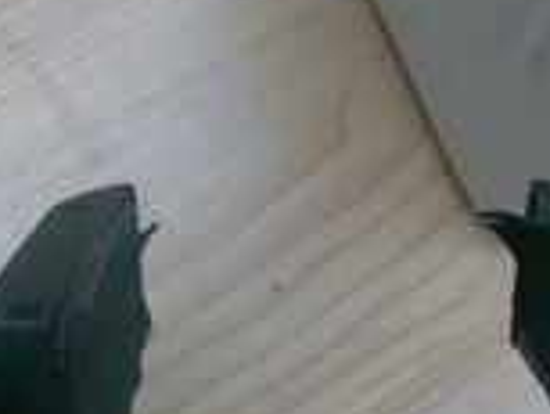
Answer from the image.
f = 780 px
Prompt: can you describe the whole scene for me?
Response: a pale wooden surface with wavy grain lines fills most of the view, with a tiny dark speck on it. two dark gripper fingers come in from the left and right edges. there's a plain grey area in the top right corner.

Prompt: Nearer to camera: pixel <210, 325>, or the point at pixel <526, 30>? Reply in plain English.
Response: That would be the point at pixel <526, 30>.

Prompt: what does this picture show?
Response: it's a close view of a light wood surface between two dark gripper fingers, with a plain grey area at the upper right.

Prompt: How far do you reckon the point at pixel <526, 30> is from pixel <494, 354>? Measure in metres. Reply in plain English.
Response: Somewhere around 0.090 m.

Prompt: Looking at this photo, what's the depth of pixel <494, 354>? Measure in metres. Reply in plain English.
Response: Roughly 0.207 m from the viewpoint.

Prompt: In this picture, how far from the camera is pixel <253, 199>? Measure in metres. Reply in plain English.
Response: Roughly 0.215 m.

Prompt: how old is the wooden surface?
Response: i can't tell its age from the photo.

